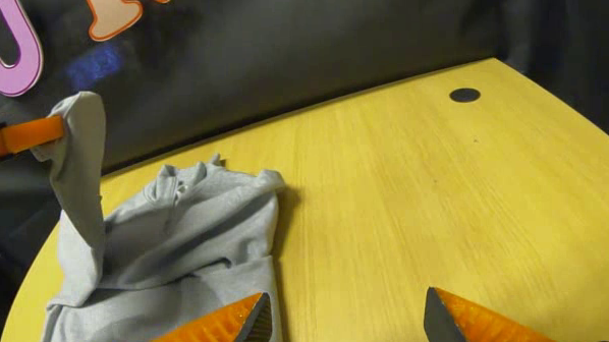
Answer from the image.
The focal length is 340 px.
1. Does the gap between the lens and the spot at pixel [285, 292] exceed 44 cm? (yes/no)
No
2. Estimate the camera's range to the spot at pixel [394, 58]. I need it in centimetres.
61.0 cm
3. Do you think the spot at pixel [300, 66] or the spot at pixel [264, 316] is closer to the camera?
The spot at pixel [264, 316]
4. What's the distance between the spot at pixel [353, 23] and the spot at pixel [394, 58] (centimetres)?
11.9 cm
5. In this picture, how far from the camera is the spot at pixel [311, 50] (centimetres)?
60.1 cm
